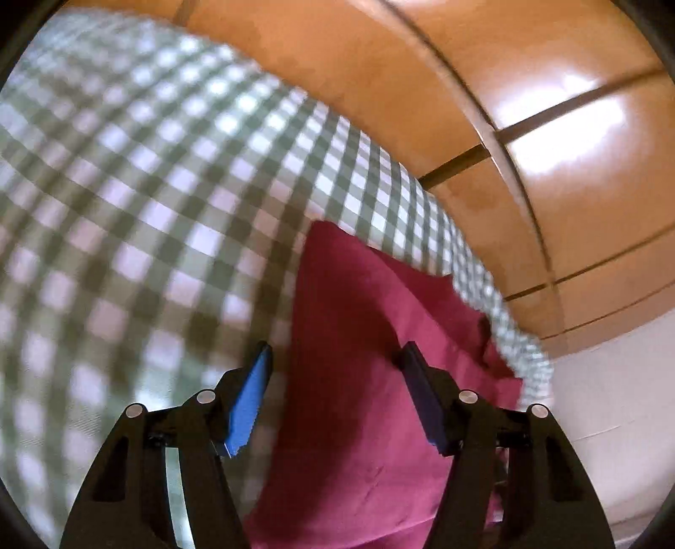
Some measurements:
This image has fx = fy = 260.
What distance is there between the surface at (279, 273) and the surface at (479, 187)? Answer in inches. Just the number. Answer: 12.3
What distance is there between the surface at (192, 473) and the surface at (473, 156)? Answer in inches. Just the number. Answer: 14.7
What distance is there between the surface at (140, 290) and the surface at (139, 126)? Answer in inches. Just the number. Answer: 4.1
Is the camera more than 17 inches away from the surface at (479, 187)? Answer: No.
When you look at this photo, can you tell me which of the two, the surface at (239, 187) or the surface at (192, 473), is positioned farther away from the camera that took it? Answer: surface at (239, 187)
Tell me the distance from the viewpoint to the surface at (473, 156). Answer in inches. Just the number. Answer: 10.7
